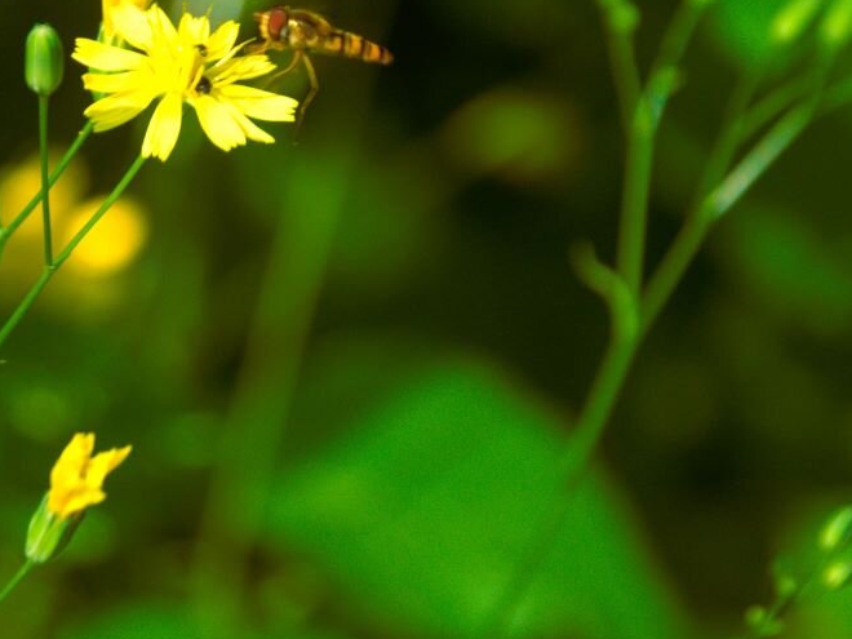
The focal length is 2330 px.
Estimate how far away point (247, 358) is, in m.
0.267
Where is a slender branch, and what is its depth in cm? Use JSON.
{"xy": [52, 270], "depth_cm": 15.9}
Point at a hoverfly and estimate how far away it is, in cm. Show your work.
Location: (311, 41)
Opposite edges: (254, 23), (393, 63)
Size in pixels = sqrt((393 - 254)**2 + (63 - 23)**2) = 145 px
True size ~ 1.2 cm
Depth = focal length * true size / size in pixels = 2330 * 1.2 / 145 = 19.3 cm
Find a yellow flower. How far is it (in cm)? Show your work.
Location: (178, 80)
Opposite edges: (71, 54), (296, 109)
Size in pixels = sqrt((296 - 71)**2 + (109 - 54)**2) = 232 px
True size ~ 1.6 cm
Depth = focal length * true size / size in pixels = 2330 * 1.6 / 232 = 16.1 cm
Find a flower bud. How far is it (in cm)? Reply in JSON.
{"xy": [70, 495], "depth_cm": 16.2}
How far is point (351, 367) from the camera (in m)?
0.268
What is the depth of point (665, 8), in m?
0.265
